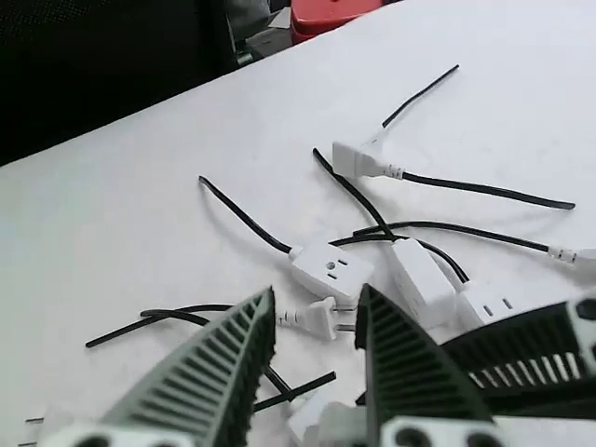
In this image, which is closer: the two-prong plug near 318,318 or the counter near 141,214? the two-prong plug
How far from the camera would you say the outlet socket near 332,268 is? 9.8 inches
Guess how far point 537,298 is from the lens. 9.1 inches
